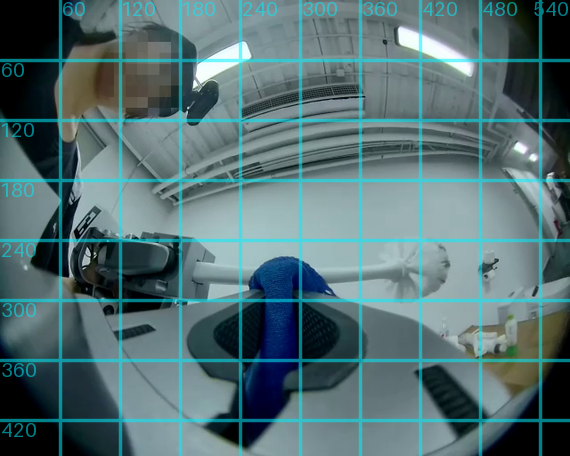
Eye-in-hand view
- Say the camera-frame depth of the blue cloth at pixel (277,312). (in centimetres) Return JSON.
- {"answer_cm": 8.8}
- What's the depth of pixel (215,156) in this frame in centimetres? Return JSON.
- {"answer_cm": 140.2}
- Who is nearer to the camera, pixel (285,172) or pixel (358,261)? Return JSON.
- {"answer": "pixel (358,261)"}
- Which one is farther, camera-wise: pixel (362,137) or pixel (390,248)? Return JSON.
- {"answer": "pixel (362,137)"}
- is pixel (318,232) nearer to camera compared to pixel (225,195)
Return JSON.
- {"answer": true}
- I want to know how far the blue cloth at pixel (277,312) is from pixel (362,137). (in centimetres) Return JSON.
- {"answer_cm": 167.5}
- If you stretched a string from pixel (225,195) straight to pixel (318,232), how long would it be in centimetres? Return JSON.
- {"answer_cm": 138.0}
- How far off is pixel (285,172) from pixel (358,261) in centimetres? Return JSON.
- {"answer_cm": 123.5}
